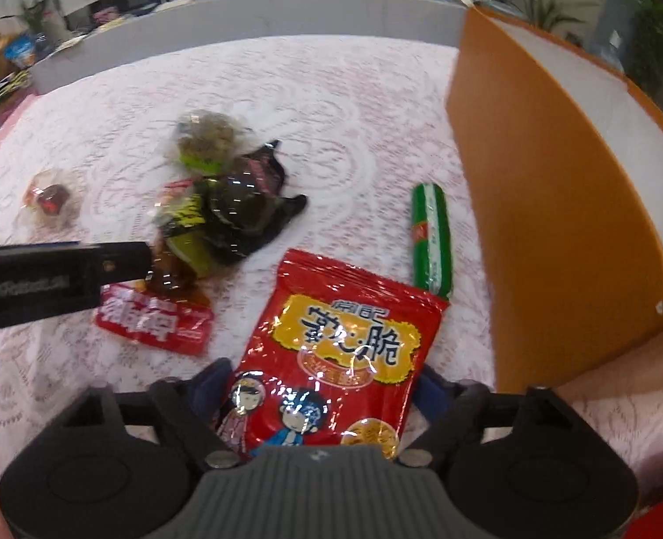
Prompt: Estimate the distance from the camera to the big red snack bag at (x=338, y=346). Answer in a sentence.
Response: The depth of the big red snack bag at (x=338, y=346) is 124 mm.

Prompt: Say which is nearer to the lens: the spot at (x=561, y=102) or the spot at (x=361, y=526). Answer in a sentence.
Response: Of the two, the spot at (x=561, y=102) and the spot at (x=361, y=526), the one nearest the camera is the spot at (x=361, y=526).

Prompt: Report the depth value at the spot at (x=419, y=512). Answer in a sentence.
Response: The camera sees the spot at (x=419, y=512) at a depth of 42 mm.

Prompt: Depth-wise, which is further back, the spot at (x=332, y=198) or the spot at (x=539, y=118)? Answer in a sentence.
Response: Given the spot at (x=332, y=198) and the spot at (x=539, y=118), the farther one from the lens is the spot at (x=332, y=198).

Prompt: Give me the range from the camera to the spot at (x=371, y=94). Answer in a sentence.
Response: The camera is separated from the spot at (x=371, y=94) by 307 mm.

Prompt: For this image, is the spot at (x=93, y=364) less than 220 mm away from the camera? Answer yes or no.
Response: Yes

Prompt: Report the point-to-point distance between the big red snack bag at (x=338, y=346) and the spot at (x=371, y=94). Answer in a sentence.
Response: The direct distance between the big red snack bag at (x=338, y=346) and the spot at (x=371, y=94) works out to 282 mm.

